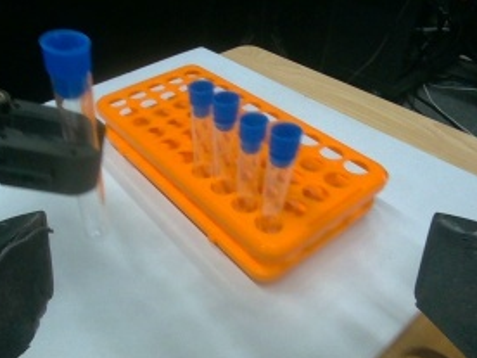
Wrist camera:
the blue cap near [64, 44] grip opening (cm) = 1.5
